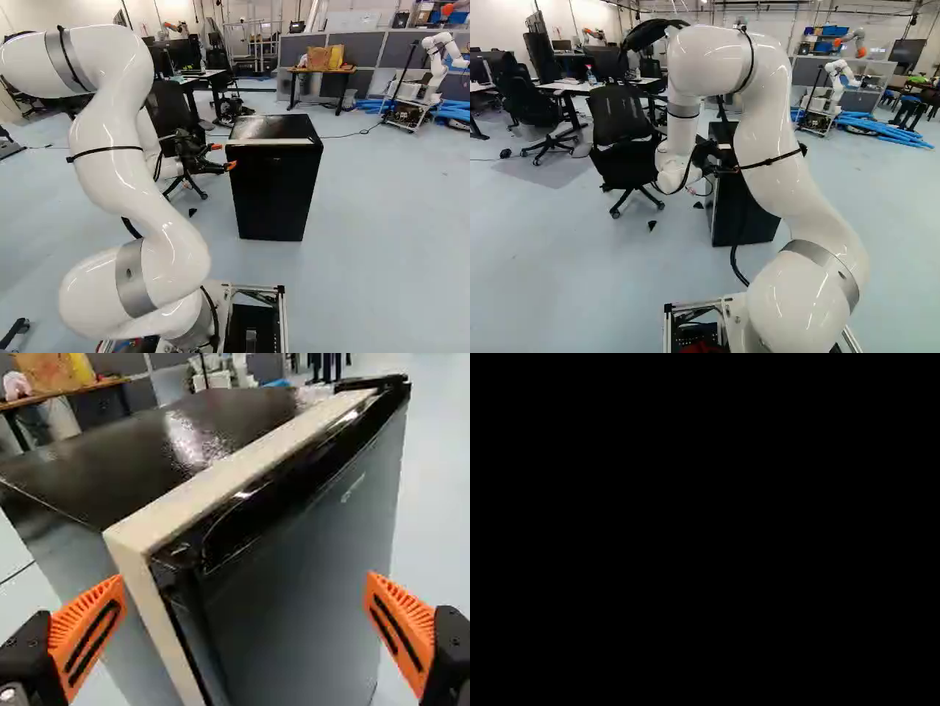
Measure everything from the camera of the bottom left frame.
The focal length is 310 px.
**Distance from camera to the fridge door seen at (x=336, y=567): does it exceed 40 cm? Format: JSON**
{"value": false}

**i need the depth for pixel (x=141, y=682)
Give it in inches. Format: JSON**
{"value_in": 16.4}

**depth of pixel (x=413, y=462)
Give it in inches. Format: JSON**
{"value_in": 76.4}

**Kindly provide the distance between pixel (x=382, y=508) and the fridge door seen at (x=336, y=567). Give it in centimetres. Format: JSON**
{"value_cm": 16.8}

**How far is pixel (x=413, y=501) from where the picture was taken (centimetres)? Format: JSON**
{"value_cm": 157.9}

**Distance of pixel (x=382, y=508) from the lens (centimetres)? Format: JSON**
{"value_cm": 44.6}

